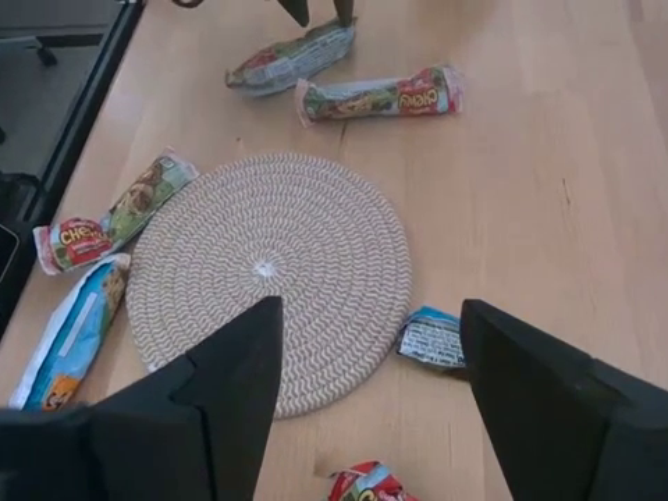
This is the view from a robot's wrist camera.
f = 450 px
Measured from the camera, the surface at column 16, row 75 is 179.6 cm away.
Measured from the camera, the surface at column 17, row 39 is 175.7 cm away.
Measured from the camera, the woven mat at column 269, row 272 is 31.1 cm away.
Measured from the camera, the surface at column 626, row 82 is 36.0 cm away.
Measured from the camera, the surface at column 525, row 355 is 7.7 cm away.
